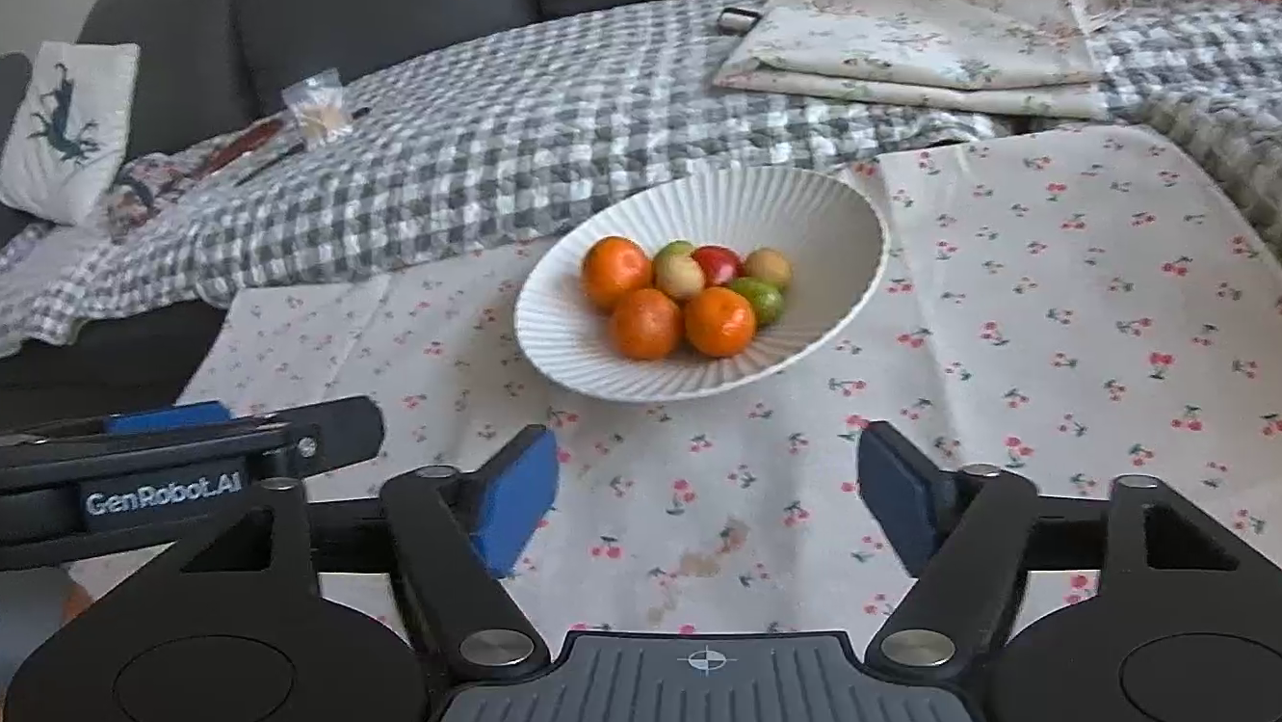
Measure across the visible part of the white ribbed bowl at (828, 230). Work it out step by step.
True size ≈ 21.0 cm
Opposite edges: (520, 345), (883, 224)
Size in pixels = √((883 − 520)² + (345 − 224)²) = 383 px
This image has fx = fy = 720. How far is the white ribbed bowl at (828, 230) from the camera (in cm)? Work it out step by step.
Depth = focal length × true size / size in pixels = 720 × 21.0 / 383 = 39.5 cm
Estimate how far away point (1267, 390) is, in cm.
25.4
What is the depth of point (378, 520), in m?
0.080
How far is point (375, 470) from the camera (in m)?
0.380
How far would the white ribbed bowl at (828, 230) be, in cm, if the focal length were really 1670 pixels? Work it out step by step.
Depth = focal length × true size / size in pixels = 1670 × 21.0 / 383 = 91.6 cm
